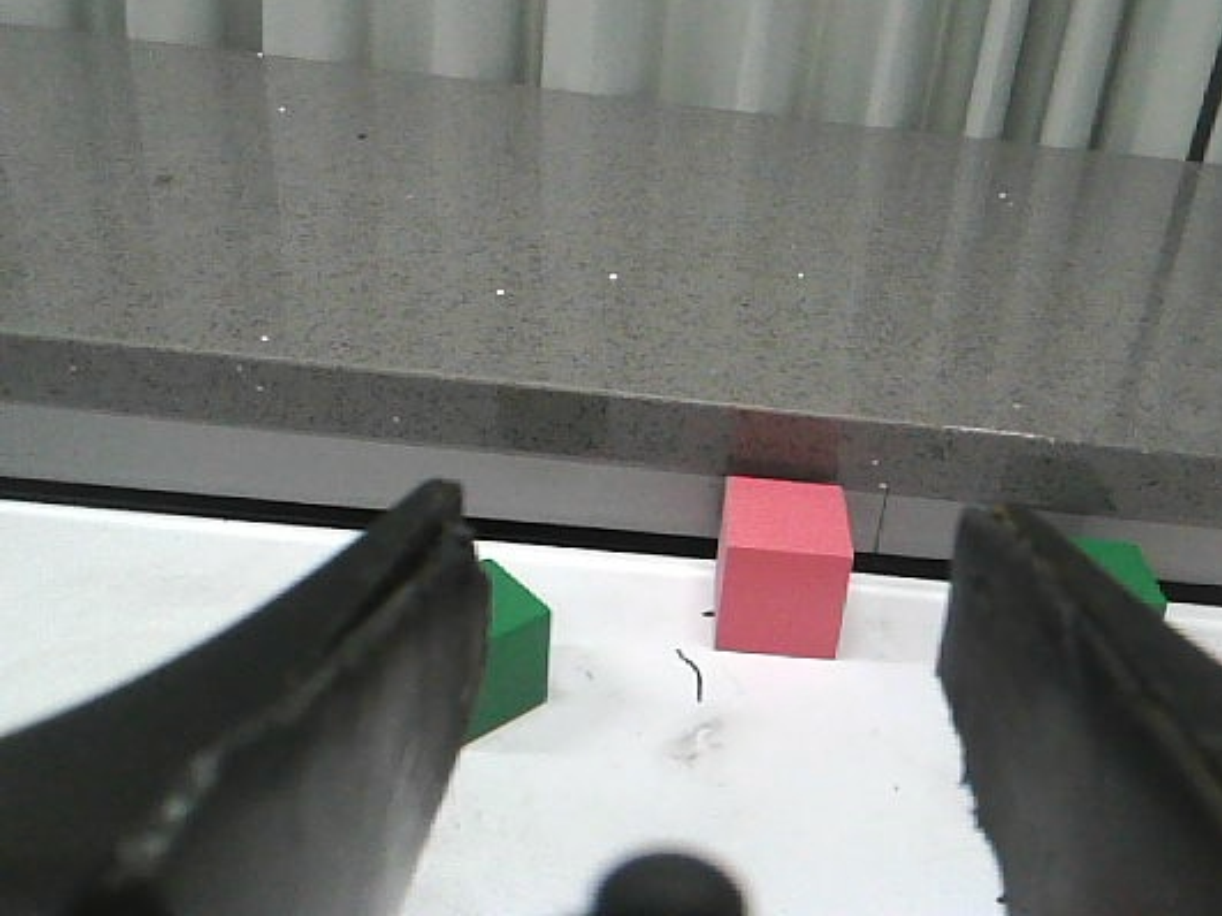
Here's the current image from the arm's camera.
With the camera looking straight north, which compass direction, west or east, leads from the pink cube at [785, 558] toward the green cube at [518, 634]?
west
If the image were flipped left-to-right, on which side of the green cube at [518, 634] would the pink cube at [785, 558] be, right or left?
left
